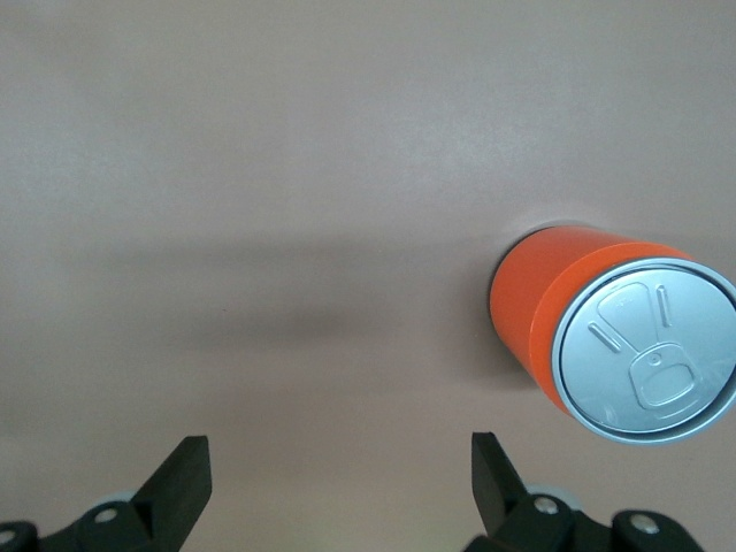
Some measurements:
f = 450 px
camera to the spot at pixel x=83, y=55 distance pls
Answer: 535mm
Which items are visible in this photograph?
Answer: Orange can, two black gripper fingers, pale surface
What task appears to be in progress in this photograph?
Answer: A gripper with open fingers appears to be positioned to pick up a can.
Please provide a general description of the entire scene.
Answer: An orange can with a silvery, pull-tab top stands on a plain, pale surface at the right of the view. Two black gripper fingers extend into the view from the bottom edge, and they are apart from each other. Soft shadows and reflections fall across the otherwise empty surface.
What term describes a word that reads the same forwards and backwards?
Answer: A palindrome
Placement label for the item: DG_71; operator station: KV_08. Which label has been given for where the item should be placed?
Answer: The placement label given is DG_71.
When you look at this picture and think about how far things are from the camera, which would you say is nearer, the spot at pixel x=714, y=35 or the grey lid at x=644, y=352?
Answer: the grey lid at x=644, y=352
Compute the depth of the spot at pixel x=99, y=376 in camera coordinates.
Answer: 620mm
